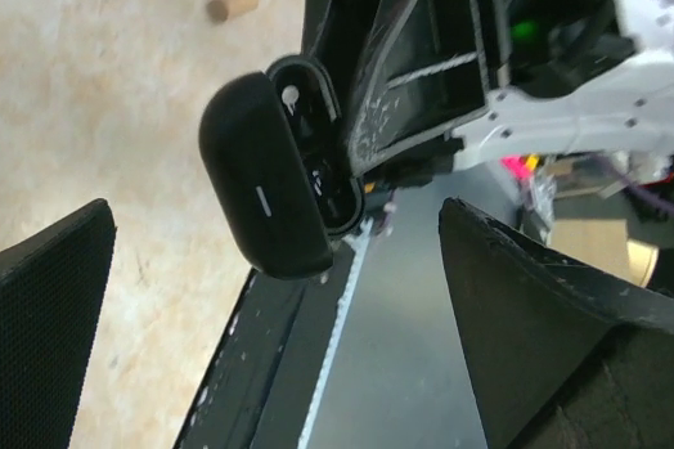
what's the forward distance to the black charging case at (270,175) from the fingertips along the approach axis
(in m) 0.014 metres
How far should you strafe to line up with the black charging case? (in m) left 0.002 metres
